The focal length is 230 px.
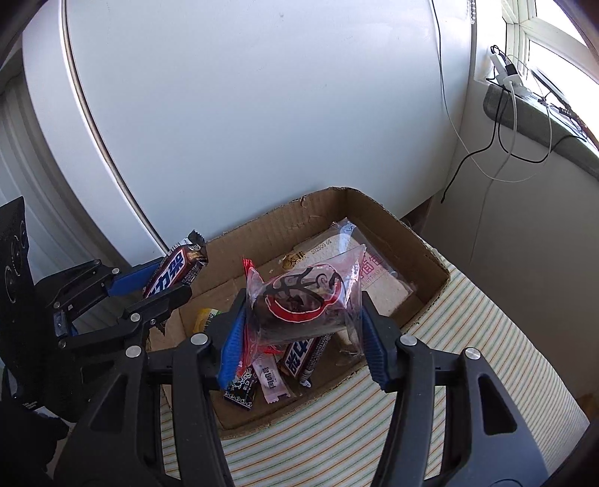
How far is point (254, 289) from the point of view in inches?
4.10

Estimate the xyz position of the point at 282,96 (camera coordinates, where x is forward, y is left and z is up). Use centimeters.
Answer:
(18.3, 1.6, 12.9)

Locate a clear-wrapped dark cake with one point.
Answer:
(299, 304)

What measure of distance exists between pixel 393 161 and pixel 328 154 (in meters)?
0.142

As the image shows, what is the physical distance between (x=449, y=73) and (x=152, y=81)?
0.448 metres

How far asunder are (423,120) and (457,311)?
302 mm

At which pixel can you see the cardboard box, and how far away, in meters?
(430, 258), 0.190 meters

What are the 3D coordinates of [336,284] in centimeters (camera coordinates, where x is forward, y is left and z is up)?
(10.1, -1.6, -2.1)

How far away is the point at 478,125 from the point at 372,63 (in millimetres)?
347

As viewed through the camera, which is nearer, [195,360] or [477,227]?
[195,360]

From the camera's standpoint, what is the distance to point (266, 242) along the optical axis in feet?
0.852

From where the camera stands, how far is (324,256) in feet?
0.724

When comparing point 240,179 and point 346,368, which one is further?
point 240,179

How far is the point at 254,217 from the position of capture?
254 mm

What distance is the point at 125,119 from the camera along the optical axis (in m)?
0.119

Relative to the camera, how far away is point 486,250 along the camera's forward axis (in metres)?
0.440

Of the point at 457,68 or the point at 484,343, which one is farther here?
the point at 457,68

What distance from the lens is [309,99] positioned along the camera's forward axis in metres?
0.199

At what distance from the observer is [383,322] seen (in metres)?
0.085
